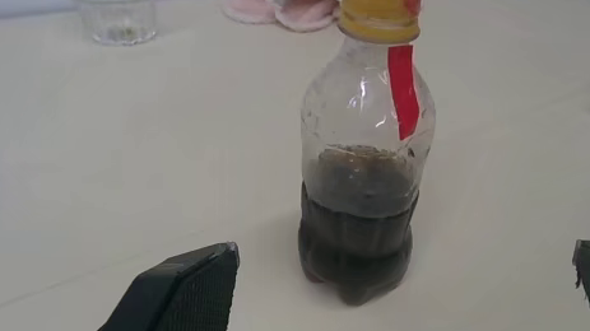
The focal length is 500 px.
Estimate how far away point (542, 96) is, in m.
0.481
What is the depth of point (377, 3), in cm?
17.5
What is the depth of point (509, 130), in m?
0.426
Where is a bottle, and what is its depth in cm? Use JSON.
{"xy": [368, 108], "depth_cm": 20.4}
